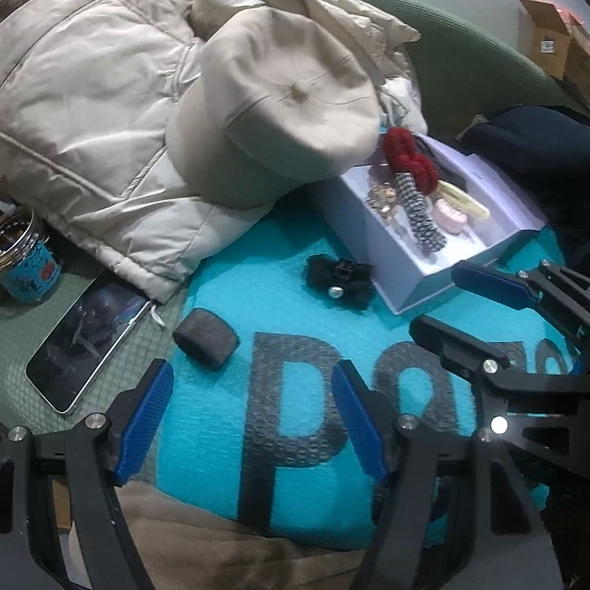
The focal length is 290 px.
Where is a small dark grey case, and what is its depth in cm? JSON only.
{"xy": [204, 337], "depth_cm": 18.7}
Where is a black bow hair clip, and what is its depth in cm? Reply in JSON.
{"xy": [340, 274], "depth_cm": 24.3}
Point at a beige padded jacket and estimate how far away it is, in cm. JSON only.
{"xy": [68, 120], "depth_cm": 19.7}
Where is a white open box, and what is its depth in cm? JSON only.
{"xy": [422, 288], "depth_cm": 22.2}
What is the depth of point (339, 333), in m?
0.23
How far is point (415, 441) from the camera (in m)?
0.06
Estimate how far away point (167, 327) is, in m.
0.24
